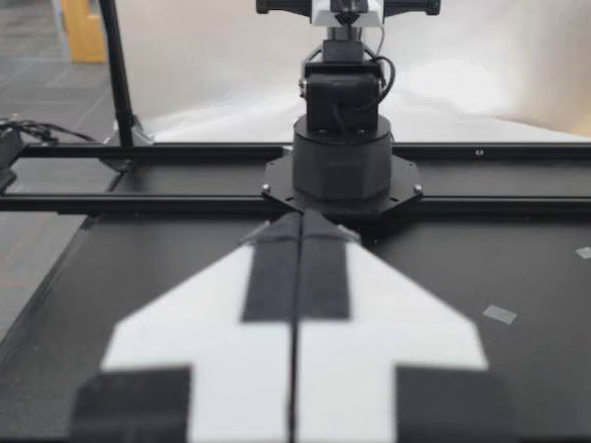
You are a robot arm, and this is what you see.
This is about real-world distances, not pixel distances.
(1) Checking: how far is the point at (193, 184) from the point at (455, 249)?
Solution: 381 mm
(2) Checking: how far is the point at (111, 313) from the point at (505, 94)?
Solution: 704 mm
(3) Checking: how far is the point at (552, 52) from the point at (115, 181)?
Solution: 680 mm
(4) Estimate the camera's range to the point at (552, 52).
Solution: 979 mm
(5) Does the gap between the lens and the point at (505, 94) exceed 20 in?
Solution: yes
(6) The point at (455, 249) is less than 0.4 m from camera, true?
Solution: no
